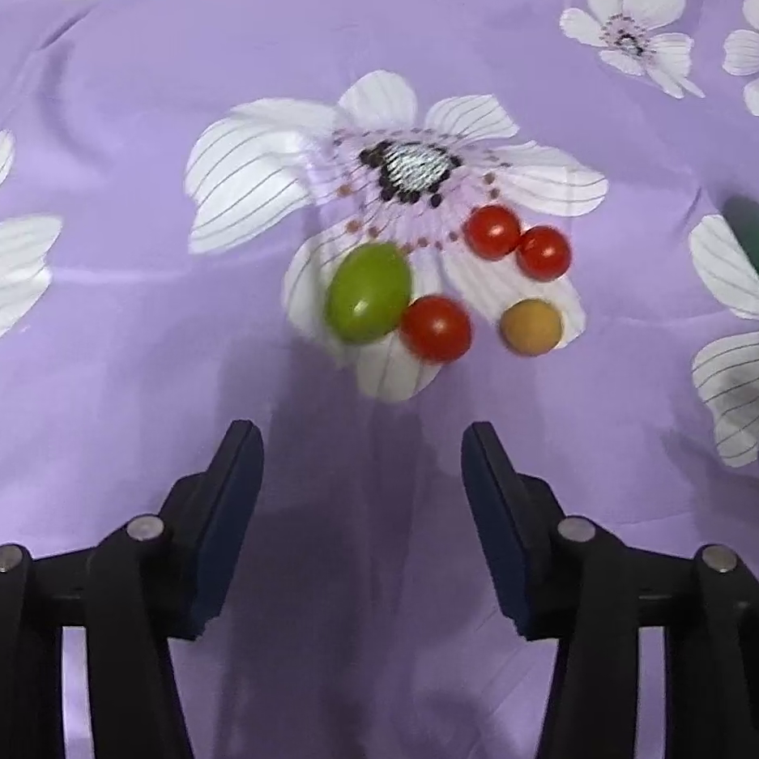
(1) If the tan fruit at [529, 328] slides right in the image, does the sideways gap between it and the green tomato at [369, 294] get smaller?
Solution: no
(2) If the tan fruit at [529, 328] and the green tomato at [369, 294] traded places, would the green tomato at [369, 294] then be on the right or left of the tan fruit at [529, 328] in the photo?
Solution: right
